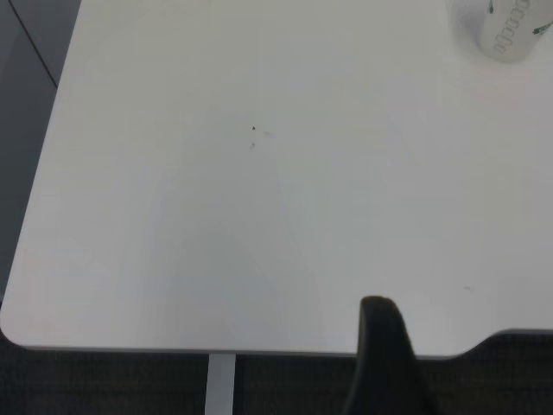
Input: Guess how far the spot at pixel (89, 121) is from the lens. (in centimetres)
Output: The spot at pixel (89, 121) sits about 55.8 centimetres away.
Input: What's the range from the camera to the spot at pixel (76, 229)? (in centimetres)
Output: Looks like 50.4 centimetres.
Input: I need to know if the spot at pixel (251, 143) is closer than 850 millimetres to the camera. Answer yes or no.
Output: Yes
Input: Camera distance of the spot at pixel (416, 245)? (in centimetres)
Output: Around 49.8 centimetres.
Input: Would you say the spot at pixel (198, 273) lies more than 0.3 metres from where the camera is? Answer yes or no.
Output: Yes
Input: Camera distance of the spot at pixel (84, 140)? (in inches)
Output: The depth is 21.6 inches.
